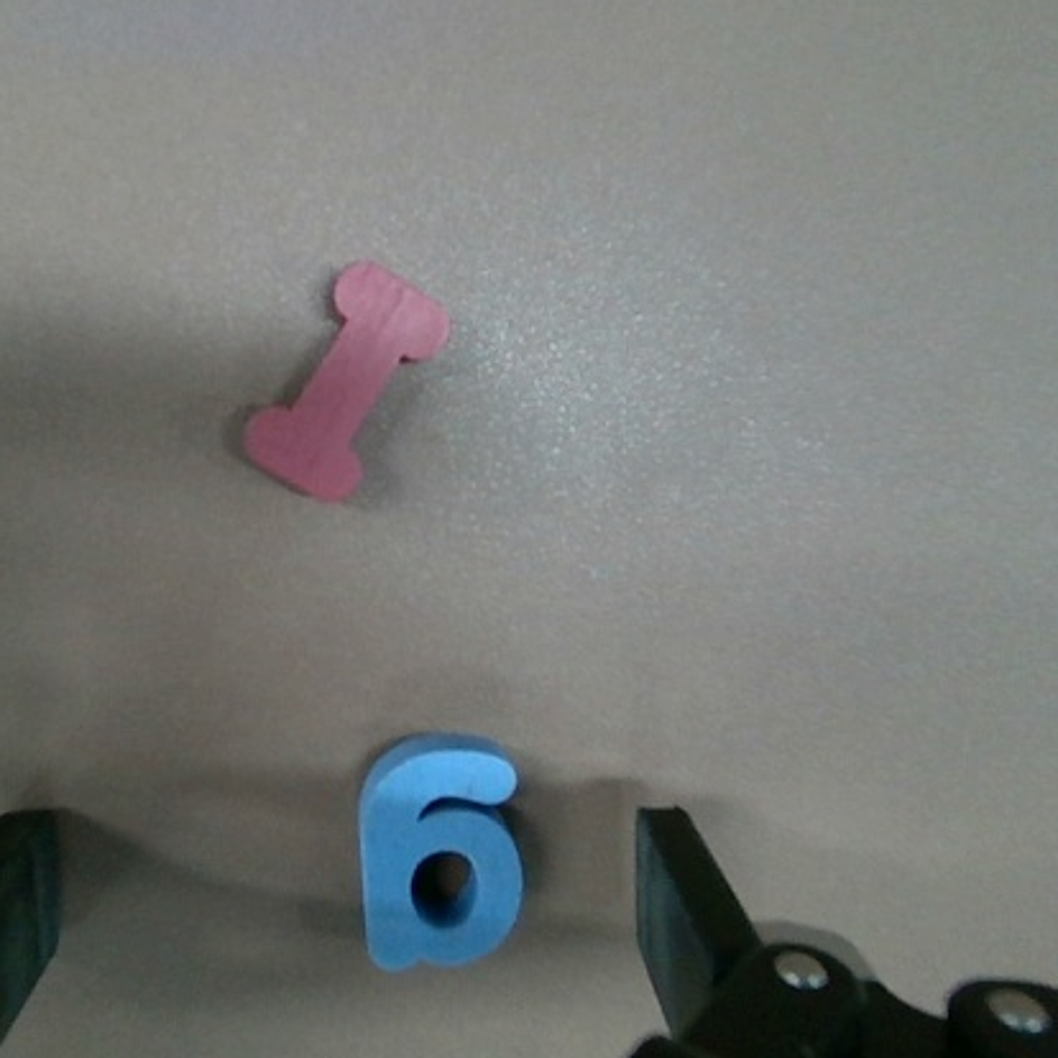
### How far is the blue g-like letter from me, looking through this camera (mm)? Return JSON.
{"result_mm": 141}

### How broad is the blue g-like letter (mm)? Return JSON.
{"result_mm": 22}

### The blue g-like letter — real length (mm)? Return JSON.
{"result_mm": 33}

